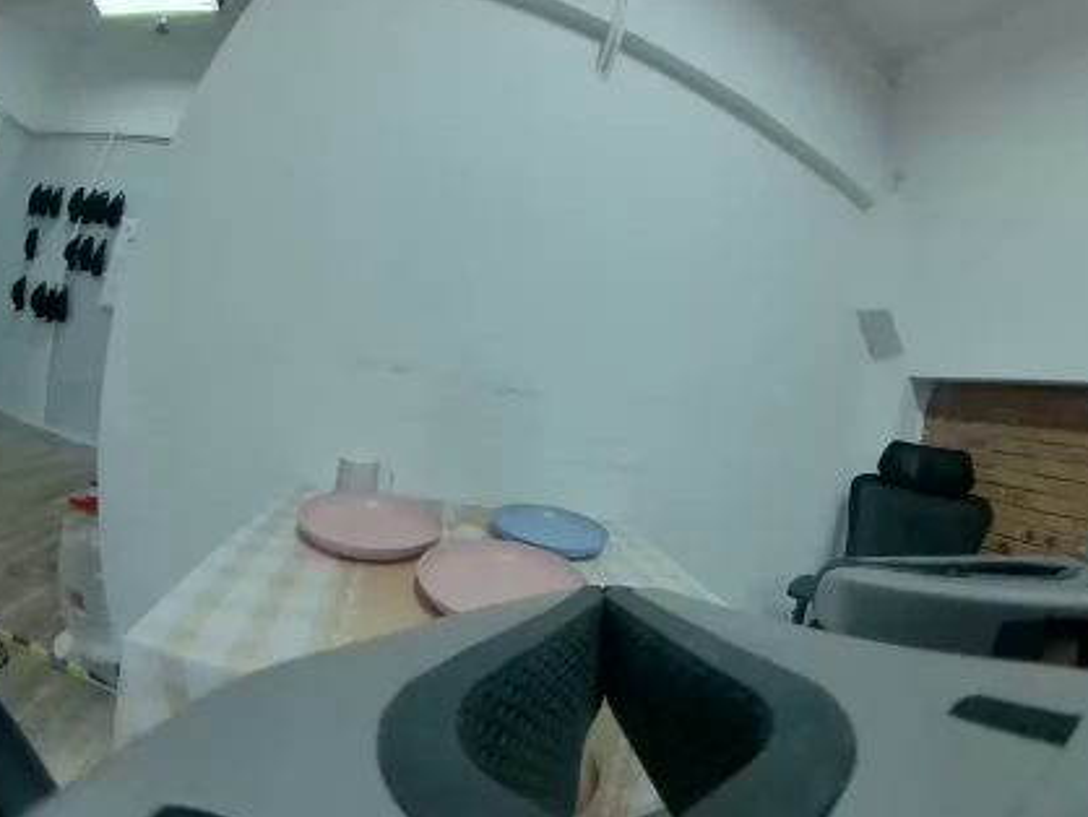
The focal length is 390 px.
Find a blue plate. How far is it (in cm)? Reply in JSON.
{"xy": [566, 532], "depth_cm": 84.6}
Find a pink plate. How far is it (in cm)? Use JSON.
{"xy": [373, 529], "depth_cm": 62.3}
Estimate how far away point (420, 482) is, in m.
0.853
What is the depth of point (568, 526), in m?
0.875
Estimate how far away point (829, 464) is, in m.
1.387
